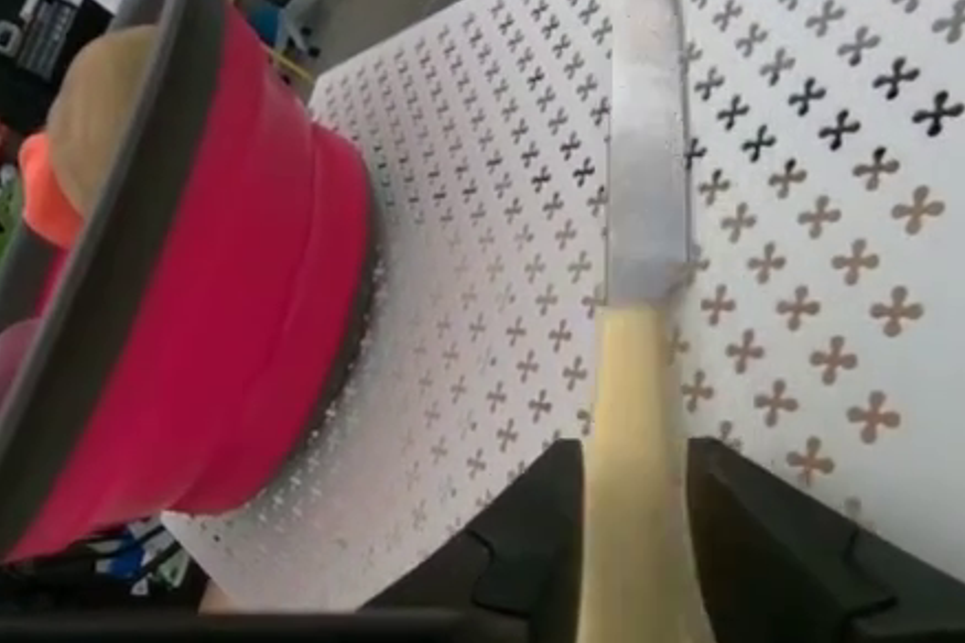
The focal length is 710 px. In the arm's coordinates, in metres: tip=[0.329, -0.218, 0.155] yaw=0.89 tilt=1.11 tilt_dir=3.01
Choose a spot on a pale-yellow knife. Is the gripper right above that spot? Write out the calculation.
Pale-yellow knife: pixel (640, 364)
Going straight down, the gripper lands at: (664, 474)
Error right in the picture ≈ -0.004 m
Error up in the picture ≈ 0.022 m
Picture right, in the arm's axes = (cos(yaw), sin(yaw)) = (cos(0.89), sin(0.89)) = (0.629, 0.777)
Picture up, in the arm's axes = (-sin(yaw), cos(yaw)) = (-0.777, 0.629)
Move = error right × picture right + error up × picture up = -0.004 × (0.629, 0.777) + 0.022 × (-0.777, 0.629) = (-0.020, 0.011) m
Goal = tip + move = (0.329, -0.218) + (-0.020, 0.011) = (0.309, -0.207) m
Length of the move = √((-0.020)² + 0.011²) = 0.023 m
Lined up (within 0.02 m)? 0.023 ≥ 0.02, so no
